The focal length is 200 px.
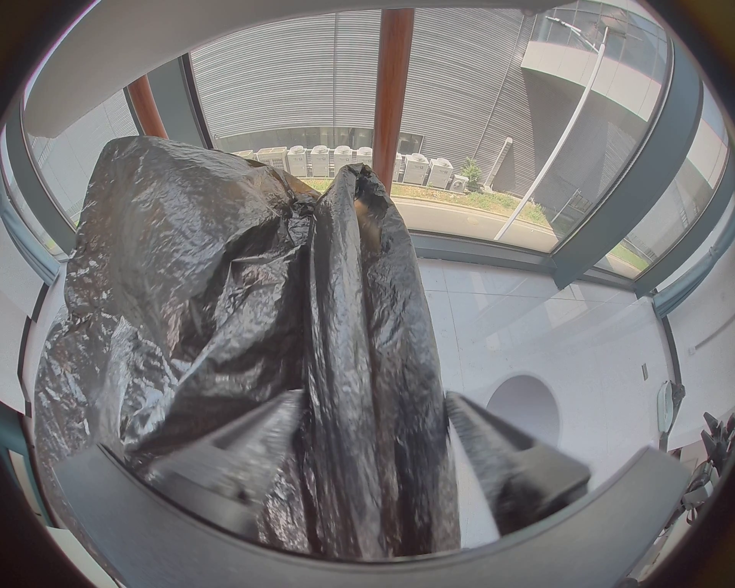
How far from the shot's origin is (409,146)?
1.563 ft

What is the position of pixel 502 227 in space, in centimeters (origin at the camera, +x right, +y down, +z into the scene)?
(55.5, -27.3, 69.8)

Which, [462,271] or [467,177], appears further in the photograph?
[462,271]

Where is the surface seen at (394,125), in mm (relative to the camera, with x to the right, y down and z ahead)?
(30, -182, 174)

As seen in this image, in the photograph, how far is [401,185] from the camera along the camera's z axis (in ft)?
1.936

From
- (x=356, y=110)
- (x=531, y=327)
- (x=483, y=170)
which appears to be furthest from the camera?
(x=531, y=327)

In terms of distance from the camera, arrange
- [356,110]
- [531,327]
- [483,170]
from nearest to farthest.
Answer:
[356,110] → [483,170] → [531,327]

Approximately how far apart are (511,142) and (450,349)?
2.141ft

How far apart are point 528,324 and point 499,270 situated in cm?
25.2

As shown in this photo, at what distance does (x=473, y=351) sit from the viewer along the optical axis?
0.570m

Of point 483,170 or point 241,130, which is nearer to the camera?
point 241,130

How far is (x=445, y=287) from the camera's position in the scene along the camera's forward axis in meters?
0.677

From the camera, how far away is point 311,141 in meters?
0.459

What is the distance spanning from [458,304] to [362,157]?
1.831ft

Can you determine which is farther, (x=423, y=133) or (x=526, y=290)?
(x=526, y=290)

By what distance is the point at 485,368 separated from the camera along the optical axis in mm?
544

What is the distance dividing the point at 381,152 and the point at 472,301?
61.1cm

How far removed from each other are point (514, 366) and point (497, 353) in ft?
0.268

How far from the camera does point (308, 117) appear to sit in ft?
1.310

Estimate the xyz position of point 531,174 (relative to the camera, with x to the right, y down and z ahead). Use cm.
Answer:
(55.2, -40.1, 48.4)

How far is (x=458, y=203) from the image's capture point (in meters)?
0.632

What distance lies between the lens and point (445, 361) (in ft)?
1.801

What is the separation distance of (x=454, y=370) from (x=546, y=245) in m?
0.783
